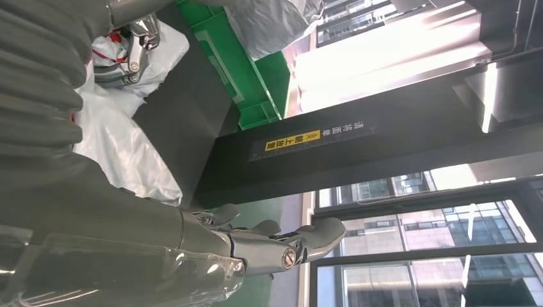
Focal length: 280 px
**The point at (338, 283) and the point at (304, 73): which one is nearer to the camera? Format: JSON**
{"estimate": "point at (338, 283)"}

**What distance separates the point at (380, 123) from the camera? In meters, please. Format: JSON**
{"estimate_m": 0.4}

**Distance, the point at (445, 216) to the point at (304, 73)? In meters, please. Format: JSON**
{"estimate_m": 2.7}

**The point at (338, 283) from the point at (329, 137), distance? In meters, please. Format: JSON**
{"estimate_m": 2.9}

